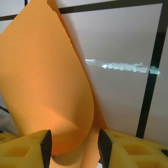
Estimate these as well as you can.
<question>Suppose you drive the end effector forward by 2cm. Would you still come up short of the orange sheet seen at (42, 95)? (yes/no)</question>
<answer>Yes.</answer>
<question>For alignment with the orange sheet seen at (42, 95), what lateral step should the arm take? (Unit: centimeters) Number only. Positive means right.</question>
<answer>-2.8</answer>
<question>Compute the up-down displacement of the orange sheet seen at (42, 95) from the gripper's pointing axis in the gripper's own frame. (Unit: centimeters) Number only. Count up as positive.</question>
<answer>1.2</answer>
